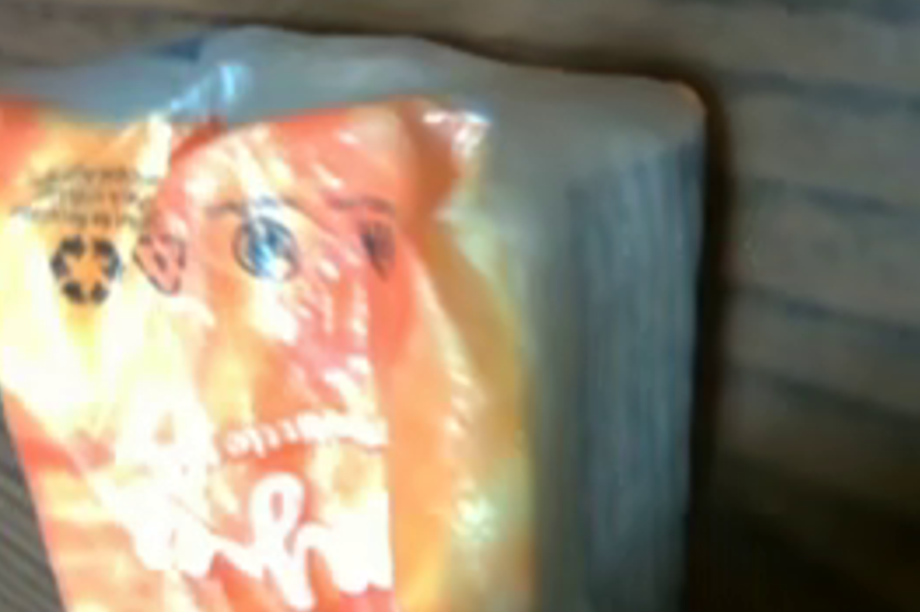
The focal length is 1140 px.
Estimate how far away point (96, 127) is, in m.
0.07
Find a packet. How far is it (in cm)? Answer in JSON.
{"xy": [334, 239], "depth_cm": 6.7}
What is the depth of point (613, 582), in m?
0.08
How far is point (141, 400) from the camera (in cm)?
8.1
